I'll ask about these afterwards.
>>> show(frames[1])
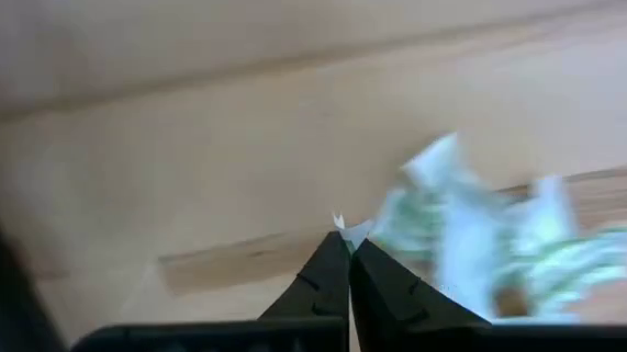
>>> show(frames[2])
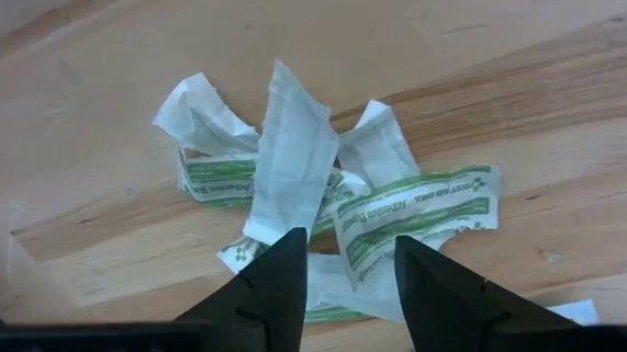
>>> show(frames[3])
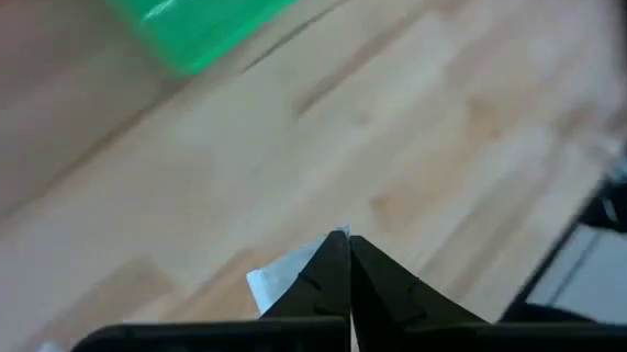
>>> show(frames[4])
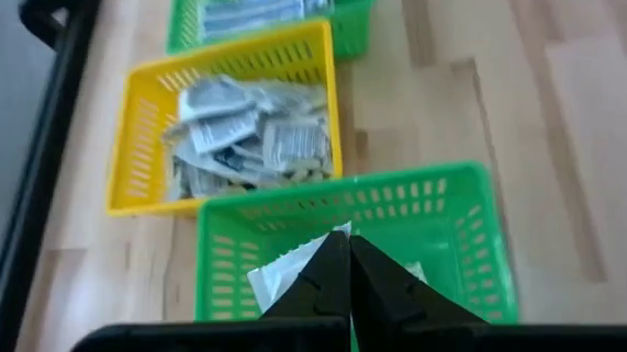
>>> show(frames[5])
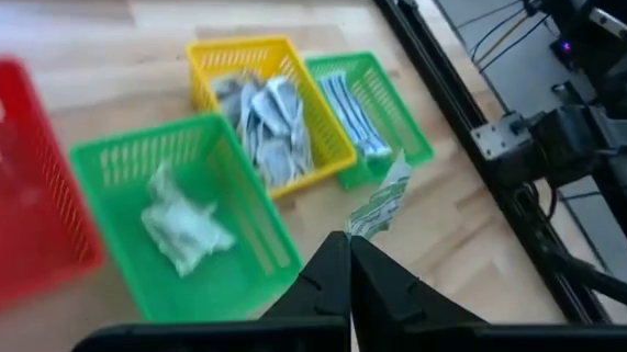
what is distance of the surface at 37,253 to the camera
0.241 m
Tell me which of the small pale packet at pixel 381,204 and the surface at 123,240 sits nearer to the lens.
The small pale packet at pixel 381,204
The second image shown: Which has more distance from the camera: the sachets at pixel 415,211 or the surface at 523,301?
The sachets at pixel 415,211
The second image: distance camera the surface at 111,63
0.108 m
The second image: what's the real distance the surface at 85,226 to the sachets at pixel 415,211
0.124 m
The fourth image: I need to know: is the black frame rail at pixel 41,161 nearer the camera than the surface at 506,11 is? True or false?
False
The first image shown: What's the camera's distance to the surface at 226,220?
0.122 m
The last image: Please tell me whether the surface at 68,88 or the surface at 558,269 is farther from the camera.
The surface at 558,269
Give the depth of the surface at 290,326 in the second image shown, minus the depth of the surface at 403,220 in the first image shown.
-0.038 m
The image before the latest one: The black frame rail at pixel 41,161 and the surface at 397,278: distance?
0.354 m
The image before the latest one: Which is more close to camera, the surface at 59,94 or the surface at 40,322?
The surface at 40,322
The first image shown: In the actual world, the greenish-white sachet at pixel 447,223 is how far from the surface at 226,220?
0.076 m
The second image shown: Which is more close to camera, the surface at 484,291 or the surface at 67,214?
The surface at 484,291
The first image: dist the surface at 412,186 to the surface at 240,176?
0.058 m
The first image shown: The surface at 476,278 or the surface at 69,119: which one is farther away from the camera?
The surface at 476,278
